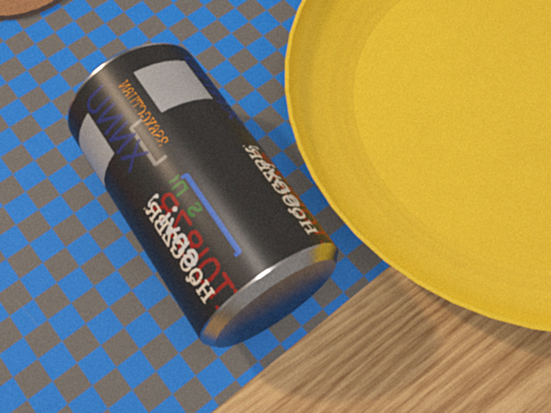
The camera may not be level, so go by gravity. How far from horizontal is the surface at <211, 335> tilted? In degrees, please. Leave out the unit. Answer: 77
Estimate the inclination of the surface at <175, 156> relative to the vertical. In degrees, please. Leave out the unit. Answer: 82
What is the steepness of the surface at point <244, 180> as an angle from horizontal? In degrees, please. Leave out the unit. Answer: 22
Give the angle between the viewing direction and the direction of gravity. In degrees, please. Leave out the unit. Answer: 24
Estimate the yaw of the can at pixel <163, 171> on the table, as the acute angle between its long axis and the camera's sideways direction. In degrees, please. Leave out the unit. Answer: 56
